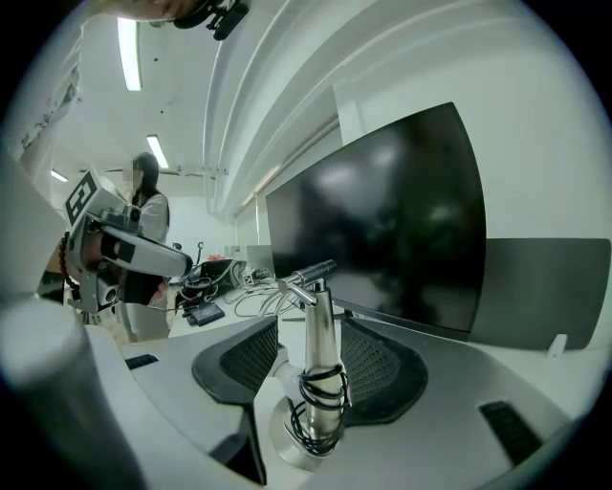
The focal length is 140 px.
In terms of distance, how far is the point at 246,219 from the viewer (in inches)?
98.78

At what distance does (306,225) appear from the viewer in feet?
1.275

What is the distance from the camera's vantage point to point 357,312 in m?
0.292

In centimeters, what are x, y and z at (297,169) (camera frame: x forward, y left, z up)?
(112.9, 7.7, 61.4)

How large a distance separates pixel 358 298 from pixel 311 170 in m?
0.324

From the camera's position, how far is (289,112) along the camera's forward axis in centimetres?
85.6

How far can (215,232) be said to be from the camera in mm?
3287

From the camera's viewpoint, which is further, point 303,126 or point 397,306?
point 303,126

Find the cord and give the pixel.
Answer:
(319, 408)

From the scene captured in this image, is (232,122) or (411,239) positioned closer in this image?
(411,239)

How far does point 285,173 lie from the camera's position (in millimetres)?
1299

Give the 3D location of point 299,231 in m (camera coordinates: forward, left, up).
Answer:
(0.416, 0.021, 0.035)

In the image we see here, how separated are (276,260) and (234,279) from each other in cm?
42.1

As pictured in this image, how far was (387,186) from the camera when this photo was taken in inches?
8.36

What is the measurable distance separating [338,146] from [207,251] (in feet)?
11.933

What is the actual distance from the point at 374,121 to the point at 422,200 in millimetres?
455

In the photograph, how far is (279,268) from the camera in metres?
0.552

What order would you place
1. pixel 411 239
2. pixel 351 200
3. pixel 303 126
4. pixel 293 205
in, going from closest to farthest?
1. pixel 411 239
2. pixel 351 200
3. pixel 293 205
4. pixel 303 126
